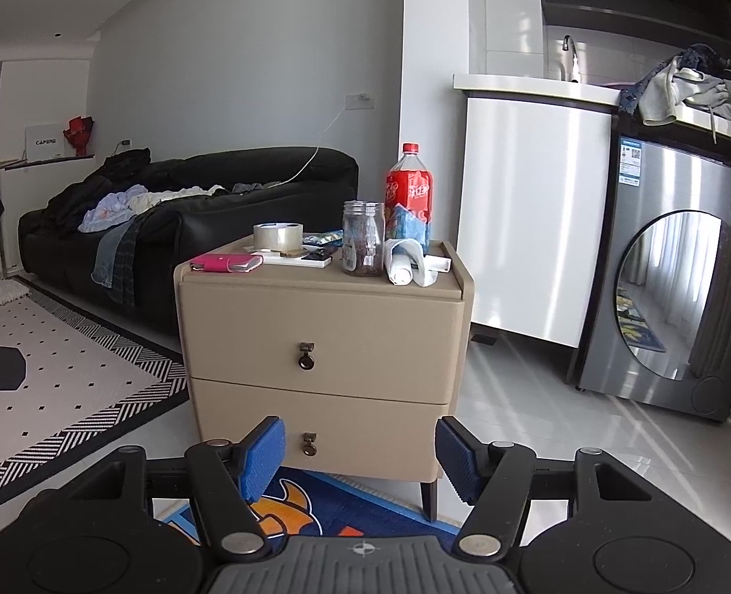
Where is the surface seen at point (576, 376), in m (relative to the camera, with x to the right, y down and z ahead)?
(0.687, 0.244, 1.161)

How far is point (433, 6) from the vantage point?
1.19 metres

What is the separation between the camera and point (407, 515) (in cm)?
67.7

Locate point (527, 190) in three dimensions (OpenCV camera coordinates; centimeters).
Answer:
(49.0, -33.2, 112.5)

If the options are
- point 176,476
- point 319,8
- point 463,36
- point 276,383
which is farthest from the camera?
point 319,8

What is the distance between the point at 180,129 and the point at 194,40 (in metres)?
0.74

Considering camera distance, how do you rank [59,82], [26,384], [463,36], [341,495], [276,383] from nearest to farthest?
[276,383]
[341,495]
[26,384]
[463,36]
[59,82]

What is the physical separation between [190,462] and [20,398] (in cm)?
134.5

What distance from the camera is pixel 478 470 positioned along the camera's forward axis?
0.288 ft

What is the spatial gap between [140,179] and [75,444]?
7.429ft

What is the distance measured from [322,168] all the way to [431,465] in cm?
150.9

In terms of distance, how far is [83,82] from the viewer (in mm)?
3268

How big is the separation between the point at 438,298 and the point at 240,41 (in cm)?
257.1

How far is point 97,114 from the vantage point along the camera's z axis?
3.30m

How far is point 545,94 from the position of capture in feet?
3.31

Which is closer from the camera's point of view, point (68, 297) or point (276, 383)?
point (276, 383)

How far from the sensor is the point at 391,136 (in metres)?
1.90

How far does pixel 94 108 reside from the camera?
330.5 cm

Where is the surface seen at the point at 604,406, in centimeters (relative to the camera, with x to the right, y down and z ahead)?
(75.3, 32.8, 106.7)

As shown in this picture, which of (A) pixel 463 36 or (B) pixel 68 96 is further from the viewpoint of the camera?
(B) pixel 68 96

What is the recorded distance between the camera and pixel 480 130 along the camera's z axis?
1.15 metres

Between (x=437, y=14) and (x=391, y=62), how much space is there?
2.069 ft

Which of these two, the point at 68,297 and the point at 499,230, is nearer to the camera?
the point at 499,230
